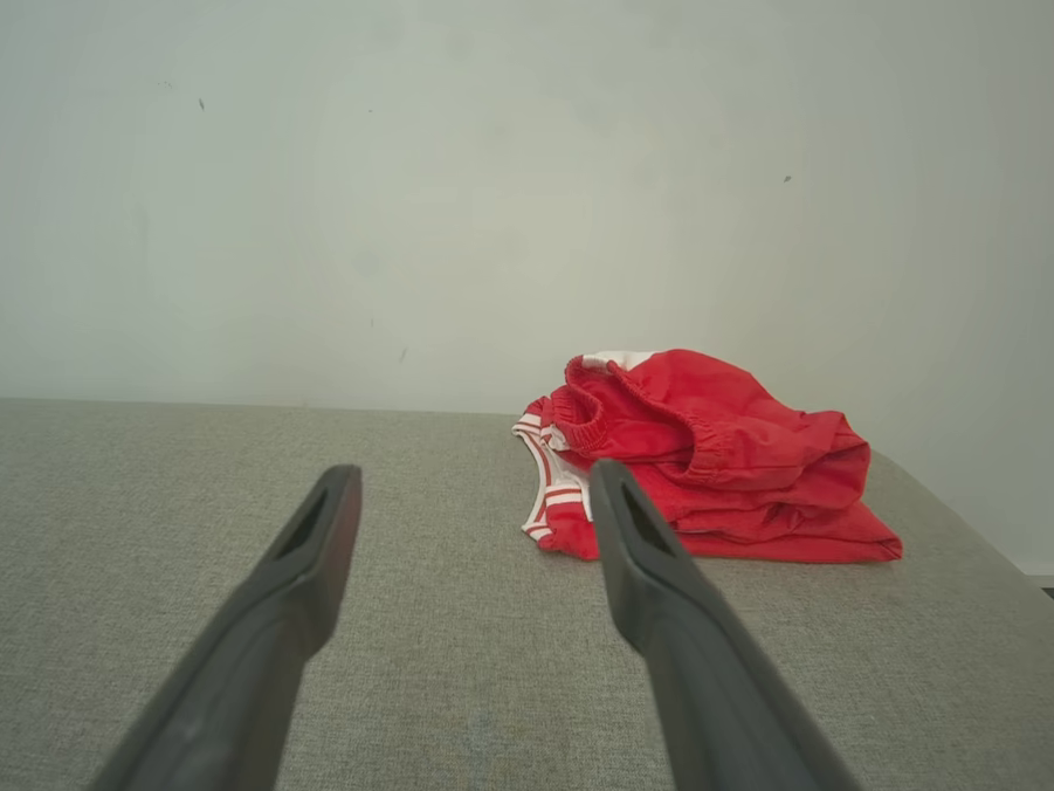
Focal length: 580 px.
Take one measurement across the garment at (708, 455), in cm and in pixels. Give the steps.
Physical size ≈ 19.9 cm
Opposite edges: (532, 453), (869, 457)
Apparent size = √((869 − 532)² + (457 − 453)²) = 337 px
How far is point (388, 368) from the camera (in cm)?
60.4
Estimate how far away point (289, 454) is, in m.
0.39
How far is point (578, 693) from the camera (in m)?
0.24
